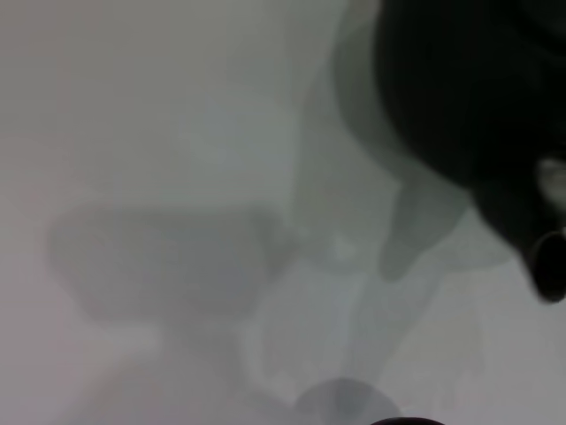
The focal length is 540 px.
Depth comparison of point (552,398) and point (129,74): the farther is point (129,74).
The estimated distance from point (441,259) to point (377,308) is 4 cm.
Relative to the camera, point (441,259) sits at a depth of 24 cm.
